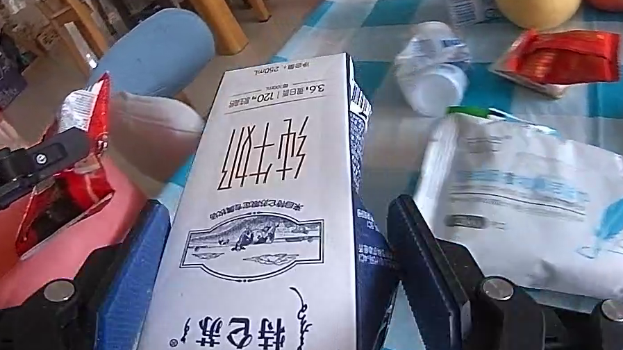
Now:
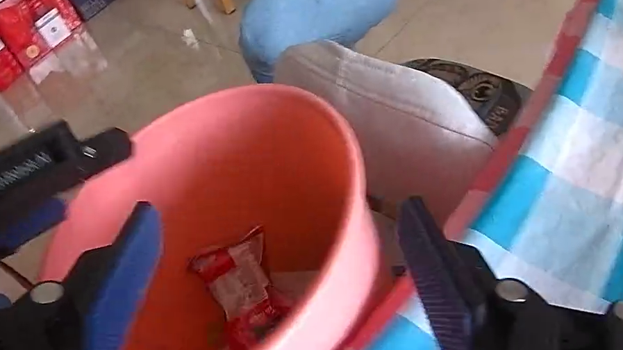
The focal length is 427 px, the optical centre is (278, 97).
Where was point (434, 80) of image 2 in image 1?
[172, 100]
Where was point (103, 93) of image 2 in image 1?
hidden
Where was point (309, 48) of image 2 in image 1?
[113, 98]
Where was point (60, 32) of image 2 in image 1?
out of view
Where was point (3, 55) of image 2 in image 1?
out of view
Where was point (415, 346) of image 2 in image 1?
hidden
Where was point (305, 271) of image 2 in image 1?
hidden
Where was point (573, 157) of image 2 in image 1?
hidden
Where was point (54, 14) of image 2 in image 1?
out of view
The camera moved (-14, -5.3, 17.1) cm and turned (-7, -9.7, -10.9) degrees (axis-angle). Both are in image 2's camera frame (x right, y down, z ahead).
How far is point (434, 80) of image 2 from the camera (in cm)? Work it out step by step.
In image 1: (172, 100)
Lens distortion: too large to triangulate
Depth by eye ≈ 28.4 cm
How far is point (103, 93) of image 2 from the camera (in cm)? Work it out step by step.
In image 1: hidden, so can't triangulate
Depth by eye ≈ 172.1 cm
